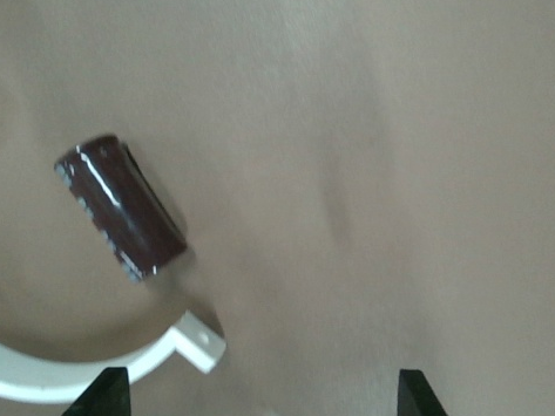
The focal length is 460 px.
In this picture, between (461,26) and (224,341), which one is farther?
(224,341)

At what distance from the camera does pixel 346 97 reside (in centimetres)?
20.8

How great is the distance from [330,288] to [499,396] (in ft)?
0.336

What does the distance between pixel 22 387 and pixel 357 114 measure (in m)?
0.200

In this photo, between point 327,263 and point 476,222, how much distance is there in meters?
0.073

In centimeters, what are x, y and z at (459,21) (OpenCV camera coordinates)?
(8.1, -8.3, 20.1)

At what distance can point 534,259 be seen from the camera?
211mm

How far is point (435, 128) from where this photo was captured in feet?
0.679

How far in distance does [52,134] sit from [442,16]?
0.188 meters

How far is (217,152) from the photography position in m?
0.215

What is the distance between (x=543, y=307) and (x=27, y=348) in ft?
0.848

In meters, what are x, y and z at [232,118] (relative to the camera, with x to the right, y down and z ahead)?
(-0.020, -0.041, 0.212)

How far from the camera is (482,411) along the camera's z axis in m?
0.222

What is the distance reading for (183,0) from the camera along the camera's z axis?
0.679 ft

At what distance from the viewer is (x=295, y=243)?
0.714ft

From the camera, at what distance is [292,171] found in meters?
0.214

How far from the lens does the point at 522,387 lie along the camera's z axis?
219mm

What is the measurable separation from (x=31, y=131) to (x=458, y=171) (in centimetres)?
20.2

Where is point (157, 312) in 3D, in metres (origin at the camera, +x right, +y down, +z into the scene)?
(-0.059, 0.052, 0.226)
